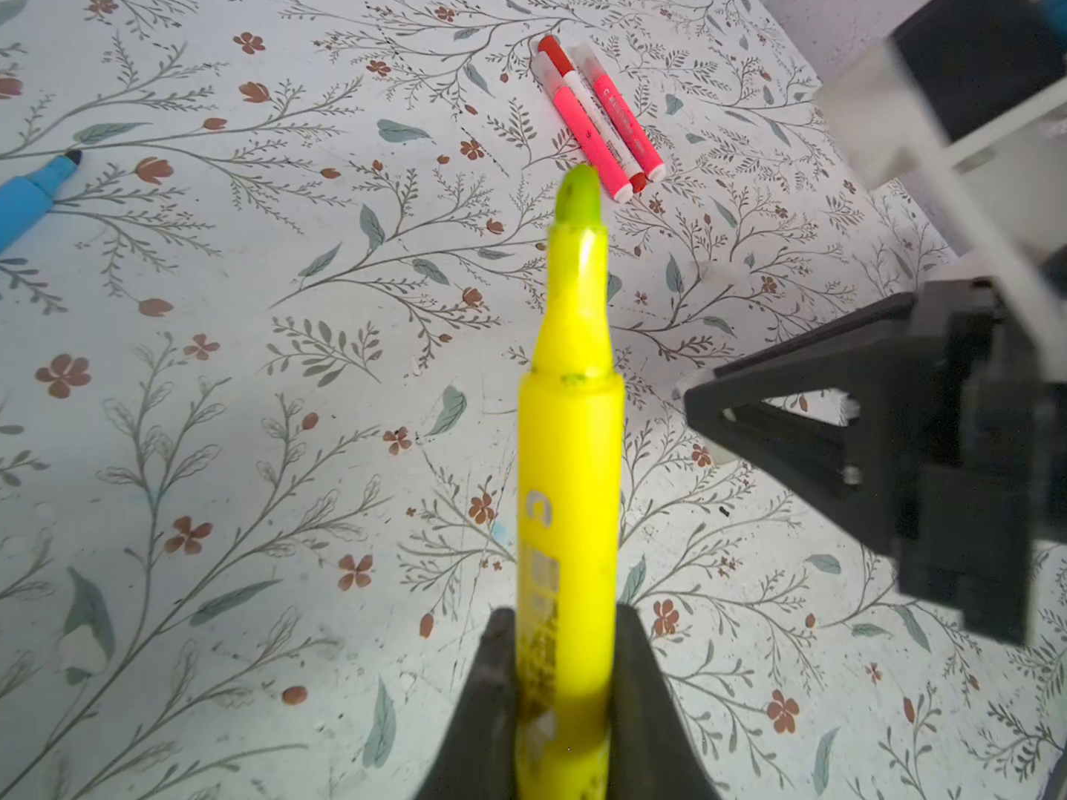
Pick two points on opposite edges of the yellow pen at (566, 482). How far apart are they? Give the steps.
True span ≈ 1.3 cm
Edge pixels: (519, 482), (619, 483)
Apparent span = √((619 - 519)² + (483 - 482)²) = 100 px
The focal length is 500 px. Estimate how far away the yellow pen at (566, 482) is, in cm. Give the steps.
Distance from the camera = focal length · true span / apparent span = 500 · 1.3 / 100 = 6.5 cm
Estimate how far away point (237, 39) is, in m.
0.303
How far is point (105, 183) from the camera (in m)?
0.237
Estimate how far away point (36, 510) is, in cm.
17.8
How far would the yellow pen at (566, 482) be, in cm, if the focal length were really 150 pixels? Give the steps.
Distance from the camera = focal length · true span / apparent span = 150 · 1.3 / 100 = 1.9 cm
